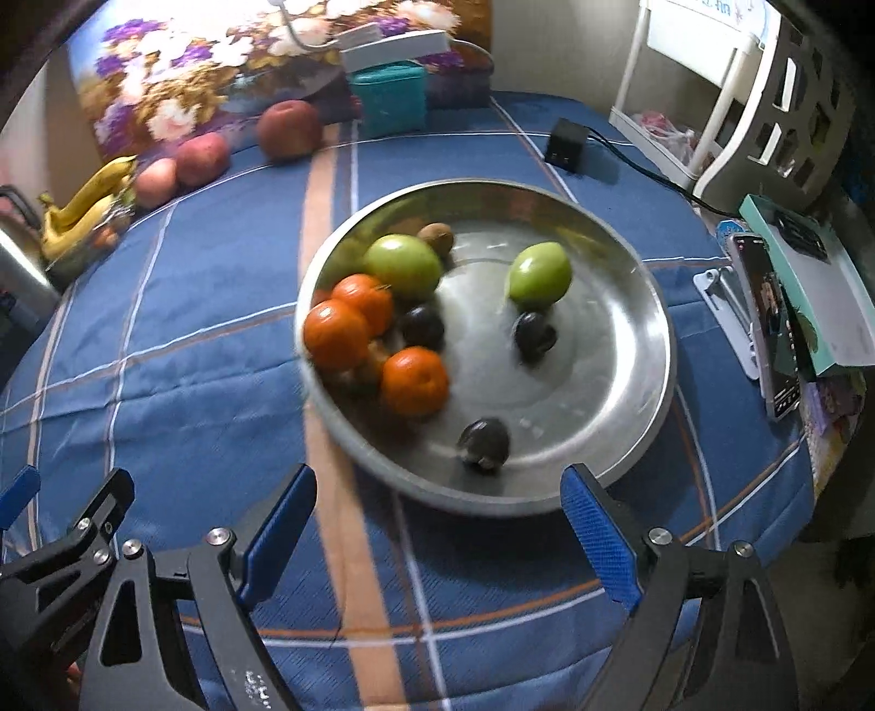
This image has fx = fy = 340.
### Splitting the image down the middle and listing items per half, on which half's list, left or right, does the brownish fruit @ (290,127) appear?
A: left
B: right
A

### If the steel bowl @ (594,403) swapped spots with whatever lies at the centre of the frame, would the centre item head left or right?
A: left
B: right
B

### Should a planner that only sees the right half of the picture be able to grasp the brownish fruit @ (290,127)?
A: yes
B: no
B

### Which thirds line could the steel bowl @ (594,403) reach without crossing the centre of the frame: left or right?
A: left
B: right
B

